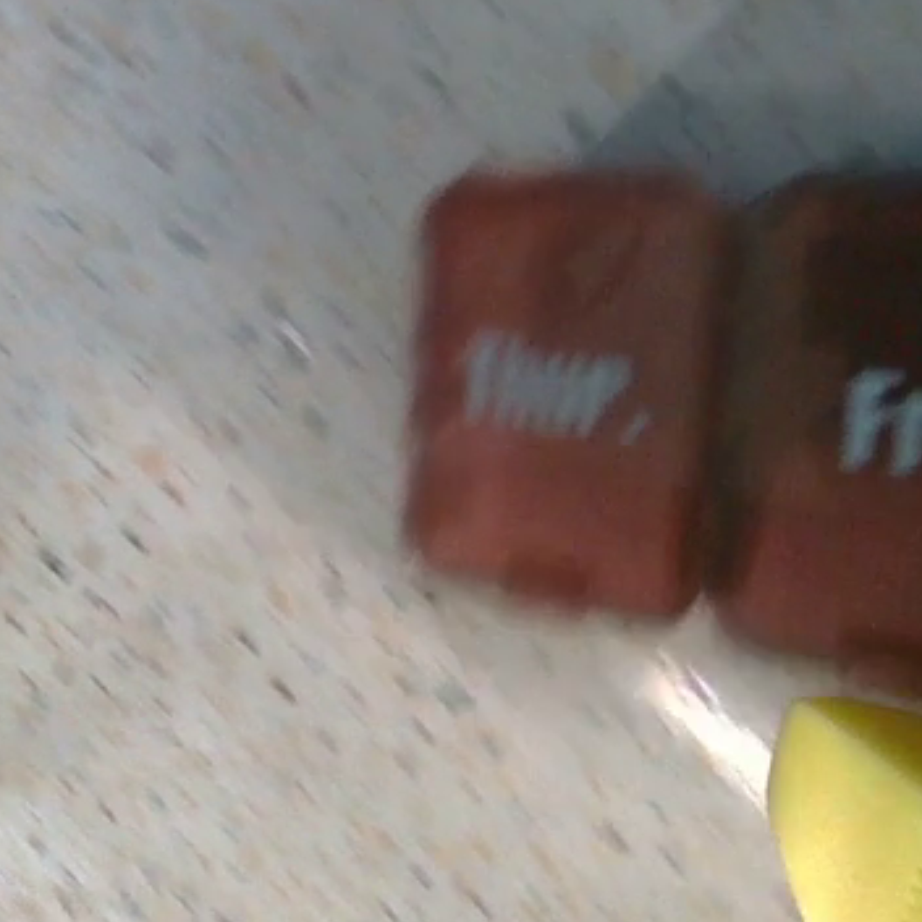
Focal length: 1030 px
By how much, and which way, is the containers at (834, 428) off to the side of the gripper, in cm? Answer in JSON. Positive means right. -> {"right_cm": 4.2}
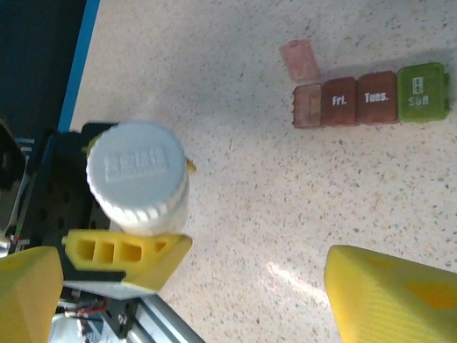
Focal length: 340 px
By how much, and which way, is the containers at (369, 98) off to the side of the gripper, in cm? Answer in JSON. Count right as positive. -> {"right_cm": 13.9}
